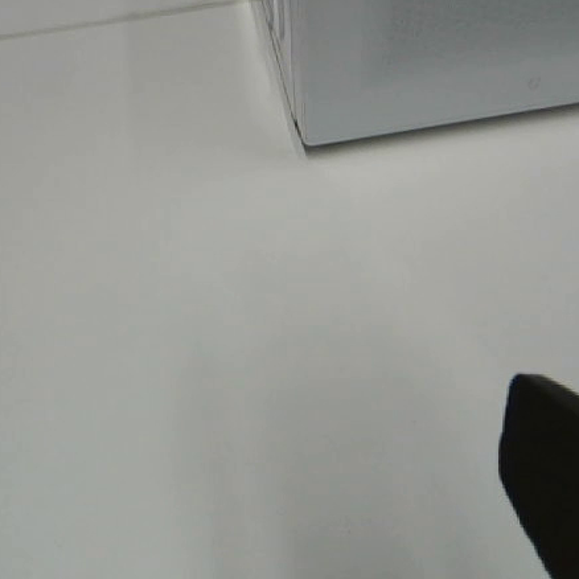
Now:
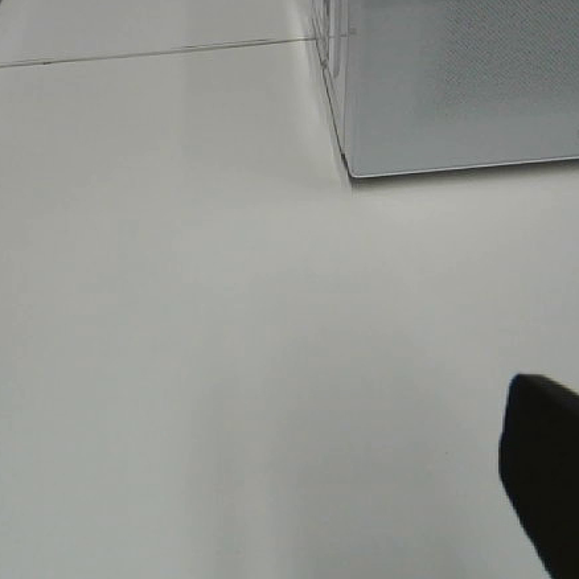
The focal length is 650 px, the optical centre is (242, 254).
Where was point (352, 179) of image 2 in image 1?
[306, 147]
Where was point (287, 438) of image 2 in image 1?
[256, 414]
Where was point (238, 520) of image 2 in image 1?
[211, 501]
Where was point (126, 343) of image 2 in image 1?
[85, 331]
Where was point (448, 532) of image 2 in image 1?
[421, 494]
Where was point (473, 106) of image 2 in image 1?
[423, 61]
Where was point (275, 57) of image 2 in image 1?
[221, 21]
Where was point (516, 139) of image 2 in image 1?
[467, 92]
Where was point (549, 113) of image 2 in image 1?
[499, 63]
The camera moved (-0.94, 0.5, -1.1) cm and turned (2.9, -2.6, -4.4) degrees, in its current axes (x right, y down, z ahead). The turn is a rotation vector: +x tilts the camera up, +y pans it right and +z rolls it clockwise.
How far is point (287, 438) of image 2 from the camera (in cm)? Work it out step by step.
Same point in image 1: (256, 414)
Lens distortion: small
Corrected for the turn = (256, 414) rotated by (-2.9, 2.6, 4.4) degrees = (272, 451)
Parallax in x = 272 - 287 = -15 px
Pixels from centre = 272 - 242 = 30 px
Depth = (focal length × move right - pixels from centre × move ahead) / parallax = (650 × (-0.94) - 30 × (-1.1)) / (-15) = (-611 - (-33)) / (-15) = -578 / (-15) = 38.5 cm
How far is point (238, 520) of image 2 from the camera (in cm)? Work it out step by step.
Same point in image 1: (211, 501)
Lens distortion: small
Corrected for the turn = (211, 501) rotated by (-2.9, 2.6, 4.4) degrees = (220, 537)
Parallax in x = 220 - 238 = -18 px
Pixels from centre = 220 - 242 = -22 px
Depth = (focal length × move right - pixels from centre × move ahead) / parallax = (650 × (-0.94) - (-22) × (-1.1)) / (-18) = (-611 - 24.2) / (-18) = -635.2 / (-18) = 35.3 cm
